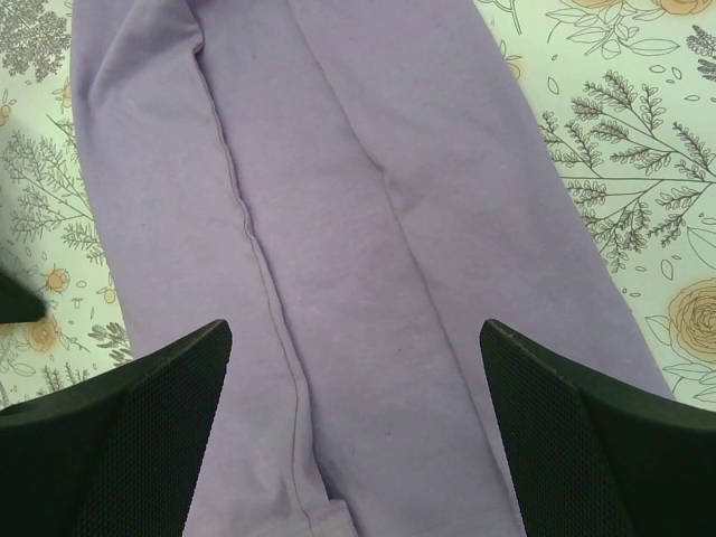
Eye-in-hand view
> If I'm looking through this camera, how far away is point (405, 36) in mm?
245
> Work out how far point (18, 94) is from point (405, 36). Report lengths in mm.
287
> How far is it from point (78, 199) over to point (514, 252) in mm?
286
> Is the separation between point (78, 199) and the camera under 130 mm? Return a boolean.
False
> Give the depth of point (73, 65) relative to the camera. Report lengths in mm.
301
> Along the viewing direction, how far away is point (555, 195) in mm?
220
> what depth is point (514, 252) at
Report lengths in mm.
226
